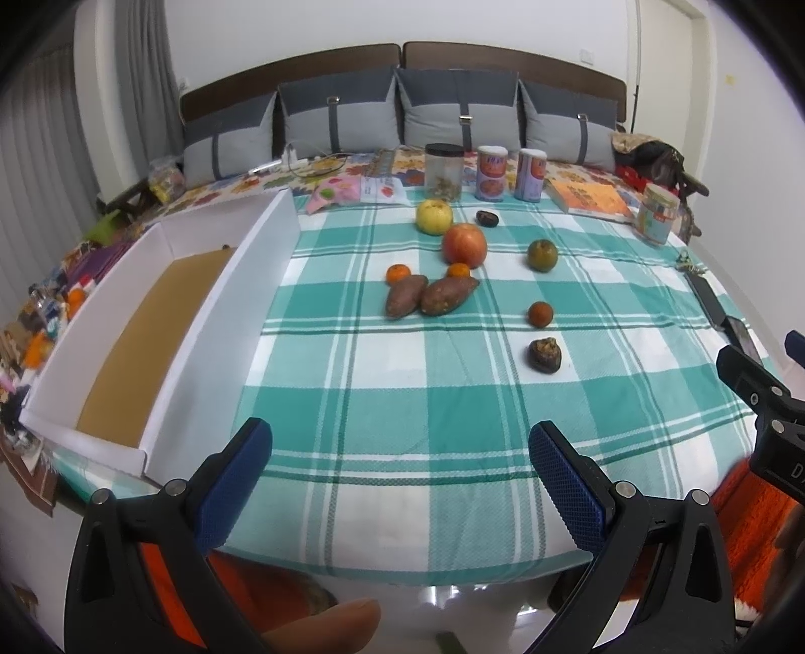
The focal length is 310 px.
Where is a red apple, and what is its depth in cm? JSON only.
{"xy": [464, 244], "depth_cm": 41.1}
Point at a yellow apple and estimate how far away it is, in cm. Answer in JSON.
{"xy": [433, 217], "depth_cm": 48.9}
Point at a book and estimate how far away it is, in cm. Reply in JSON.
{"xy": [588, 199], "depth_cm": 59.7}
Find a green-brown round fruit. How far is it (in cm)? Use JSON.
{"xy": [542, 255], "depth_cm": 40.9}
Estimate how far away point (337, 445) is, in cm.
26.5
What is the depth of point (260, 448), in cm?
10.1
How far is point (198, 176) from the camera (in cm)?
120.1
